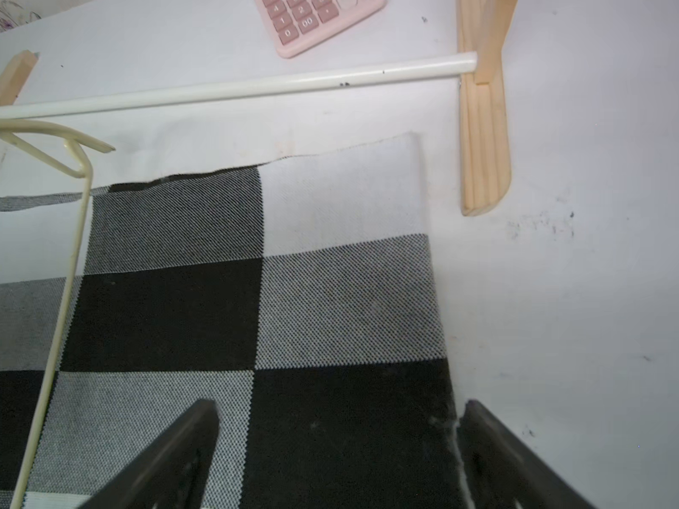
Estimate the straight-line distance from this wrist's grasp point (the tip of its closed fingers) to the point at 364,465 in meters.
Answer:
0.09

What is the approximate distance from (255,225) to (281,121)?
4.11 inches

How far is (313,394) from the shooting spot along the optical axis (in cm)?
17.8

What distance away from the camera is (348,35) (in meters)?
0.28

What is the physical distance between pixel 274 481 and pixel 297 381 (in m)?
0.05

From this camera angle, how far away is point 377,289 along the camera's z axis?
19.1 centimetres

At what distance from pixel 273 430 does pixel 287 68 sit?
0.981 ft

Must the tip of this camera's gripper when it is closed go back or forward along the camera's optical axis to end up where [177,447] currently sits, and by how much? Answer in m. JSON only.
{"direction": "back", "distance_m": 0.021}

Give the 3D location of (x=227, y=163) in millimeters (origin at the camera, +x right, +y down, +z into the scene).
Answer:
(-105, -79, 263)

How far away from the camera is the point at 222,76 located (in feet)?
1.00

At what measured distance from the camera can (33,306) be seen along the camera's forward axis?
0.24 metres

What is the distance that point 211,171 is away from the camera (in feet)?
0.85

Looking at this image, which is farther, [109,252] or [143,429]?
[109,252]

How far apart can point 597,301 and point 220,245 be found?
25.4cm

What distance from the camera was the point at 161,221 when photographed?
0.800ft

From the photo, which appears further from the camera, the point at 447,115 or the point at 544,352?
the point at 447,115

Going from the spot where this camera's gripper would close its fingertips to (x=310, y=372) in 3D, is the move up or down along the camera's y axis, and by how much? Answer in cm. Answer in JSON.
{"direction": "down", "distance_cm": 2.0}

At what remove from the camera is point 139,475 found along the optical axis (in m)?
0.07

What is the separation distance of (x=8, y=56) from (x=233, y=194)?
0.51m

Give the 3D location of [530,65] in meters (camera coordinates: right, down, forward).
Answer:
(0.151, -0.140, 0.231)

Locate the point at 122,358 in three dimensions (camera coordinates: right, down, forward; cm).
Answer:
(-16.5, 7.4, 21.1)

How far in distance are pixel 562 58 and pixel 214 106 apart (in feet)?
1.01

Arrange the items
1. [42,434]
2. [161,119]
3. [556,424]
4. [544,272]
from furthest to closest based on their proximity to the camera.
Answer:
1. [161,119]
2. [42,434]
3. [544,272]
4. [556,424]

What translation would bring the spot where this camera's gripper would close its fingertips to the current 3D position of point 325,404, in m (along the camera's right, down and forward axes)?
(-0.006, 0.035, 0.079)

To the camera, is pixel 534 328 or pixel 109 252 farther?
pixel 109 252

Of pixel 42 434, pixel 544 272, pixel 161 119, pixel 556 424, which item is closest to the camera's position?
pixel 556 424

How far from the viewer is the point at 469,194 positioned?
0.646 feet
